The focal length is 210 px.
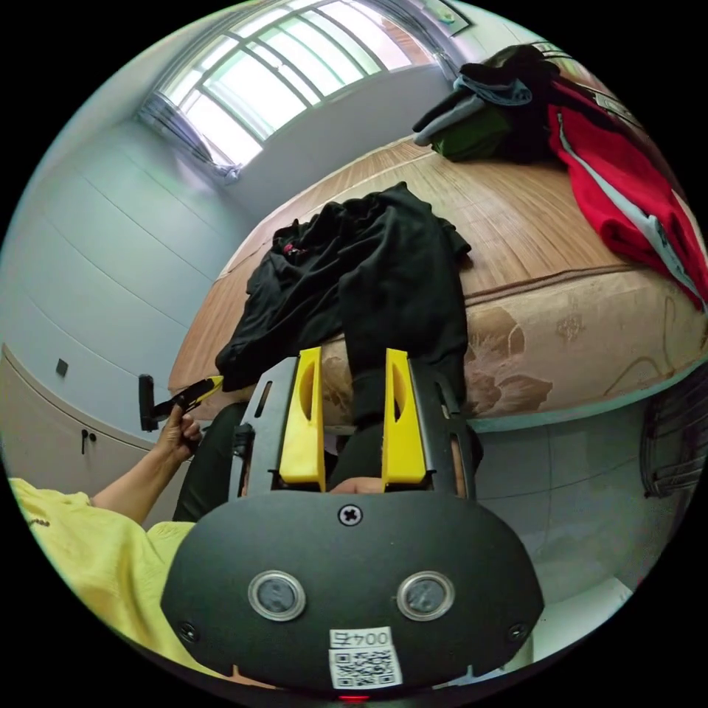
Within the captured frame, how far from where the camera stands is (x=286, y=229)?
2.272 ft

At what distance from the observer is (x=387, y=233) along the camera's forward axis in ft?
1.074

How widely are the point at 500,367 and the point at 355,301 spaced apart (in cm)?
22.9

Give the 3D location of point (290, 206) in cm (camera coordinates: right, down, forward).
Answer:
(-43.4, -113.3, 124.2)

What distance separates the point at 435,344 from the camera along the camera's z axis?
24.1 centimetres

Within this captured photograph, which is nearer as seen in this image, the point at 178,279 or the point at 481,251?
the point at 481,251

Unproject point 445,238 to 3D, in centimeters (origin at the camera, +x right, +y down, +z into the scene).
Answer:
(15.1, -19.2, 27.3)

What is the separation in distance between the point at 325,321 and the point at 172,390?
3.466 ft

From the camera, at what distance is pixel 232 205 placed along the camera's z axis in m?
2.073

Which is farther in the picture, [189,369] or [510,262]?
[189,369]

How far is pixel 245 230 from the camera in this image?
2.267 meters

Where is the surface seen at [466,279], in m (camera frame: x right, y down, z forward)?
(0.164, -0.113, 0.250)

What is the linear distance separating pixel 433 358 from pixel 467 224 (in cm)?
28.2

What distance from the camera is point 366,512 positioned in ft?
0.151

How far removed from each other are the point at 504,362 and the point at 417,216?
1.023 ft

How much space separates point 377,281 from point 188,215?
2715mm

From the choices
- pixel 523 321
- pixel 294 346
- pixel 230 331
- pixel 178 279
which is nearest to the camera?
pixel 523 321

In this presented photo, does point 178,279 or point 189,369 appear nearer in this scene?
point 189,369

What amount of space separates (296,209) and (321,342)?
3.989 ft

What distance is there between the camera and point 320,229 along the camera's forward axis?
0.520 meters

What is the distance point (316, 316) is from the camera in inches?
14.43

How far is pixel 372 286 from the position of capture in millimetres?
311

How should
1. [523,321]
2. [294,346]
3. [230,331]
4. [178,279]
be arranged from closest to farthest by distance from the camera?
[523,321] < [294,346] < [230,331] < [178,279]
